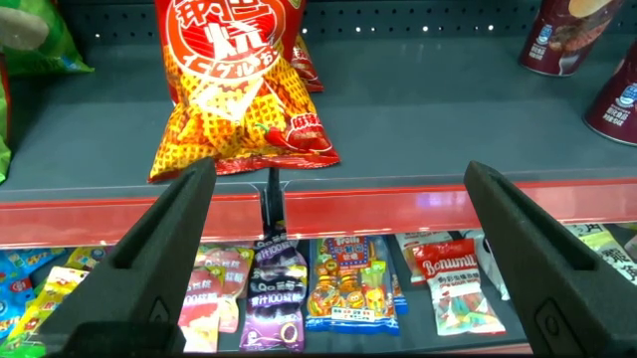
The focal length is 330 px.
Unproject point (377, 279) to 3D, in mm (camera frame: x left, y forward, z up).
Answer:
(-116, 615, -182)

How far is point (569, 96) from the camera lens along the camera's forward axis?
370 millimetres

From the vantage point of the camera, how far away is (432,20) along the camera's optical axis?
1.531 feet

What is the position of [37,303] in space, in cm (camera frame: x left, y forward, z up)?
(47.3, 54.8, -20.3)

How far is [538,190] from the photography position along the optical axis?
275 mm

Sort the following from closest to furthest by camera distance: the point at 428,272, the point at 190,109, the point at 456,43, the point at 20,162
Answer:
the point at 190,109 < the point at 20,162 < the point at 456,43 < the point at 428,272

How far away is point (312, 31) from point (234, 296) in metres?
0.470

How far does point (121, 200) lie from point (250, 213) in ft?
0.363

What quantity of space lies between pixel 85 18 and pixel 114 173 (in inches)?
12.07

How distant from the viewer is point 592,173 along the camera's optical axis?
0.287 metres

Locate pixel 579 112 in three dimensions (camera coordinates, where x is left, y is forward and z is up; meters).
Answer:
(-0.285, 0.348, 0.077)

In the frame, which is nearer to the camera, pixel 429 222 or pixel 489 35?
pixel 429 222

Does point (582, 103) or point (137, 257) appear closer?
point (137, 257)

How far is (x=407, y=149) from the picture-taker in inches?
11.99

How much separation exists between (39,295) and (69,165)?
41.6cm

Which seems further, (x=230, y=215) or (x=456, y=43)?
(x=456, y=43)

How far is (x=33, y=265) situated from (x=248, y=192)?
59.1 cm

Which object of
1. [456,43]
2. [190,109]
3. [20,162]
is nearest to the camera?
[190,109]

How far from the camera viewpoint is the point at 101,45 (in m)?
0.470

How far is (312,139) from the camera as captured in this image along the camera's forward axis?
0.880 ft

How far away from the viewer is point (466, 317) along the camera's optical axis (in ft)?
1.883

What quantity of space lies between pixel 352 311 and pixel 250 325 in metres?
0.181

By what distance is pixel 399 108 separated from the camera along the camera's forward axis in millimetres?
353
